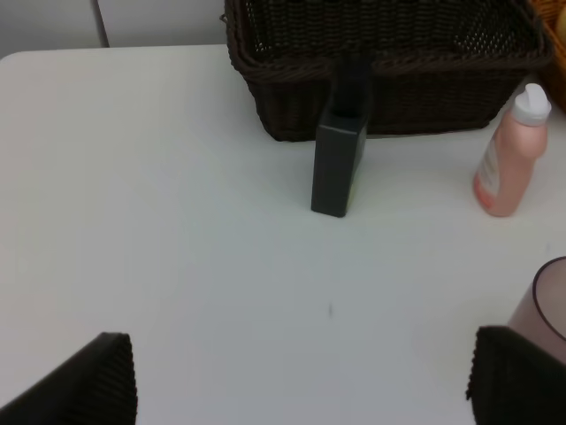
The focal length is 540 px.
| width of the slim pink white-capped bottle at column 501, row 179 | 4 centimetres |
